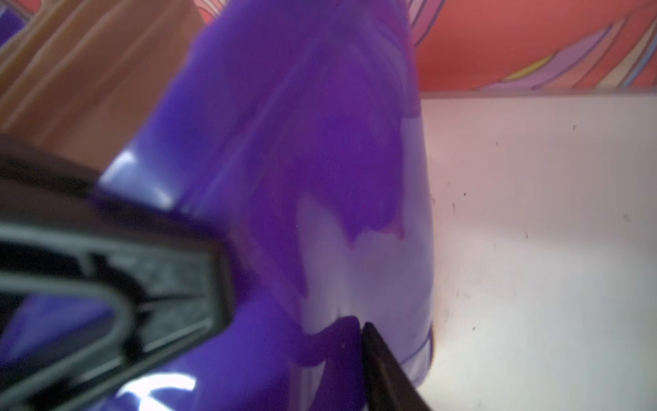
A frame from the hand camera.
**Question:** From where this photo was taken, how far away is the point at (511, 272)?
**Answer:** Roughly 24.5 centimetres

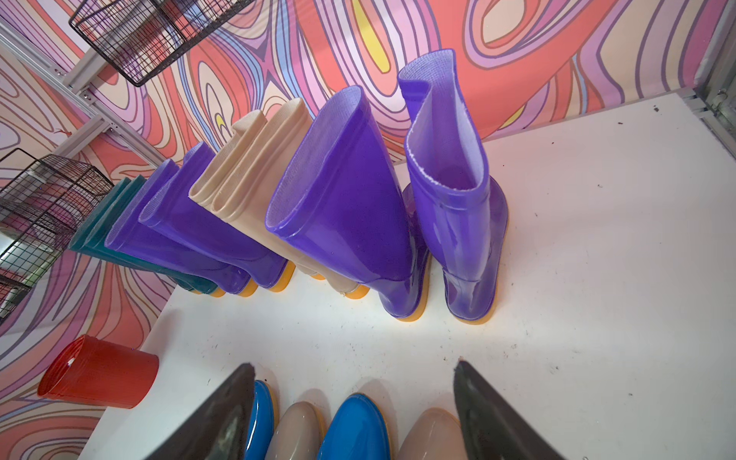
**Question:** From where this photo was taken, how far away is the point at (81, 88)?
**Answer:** Roughly 63.2 centimetres

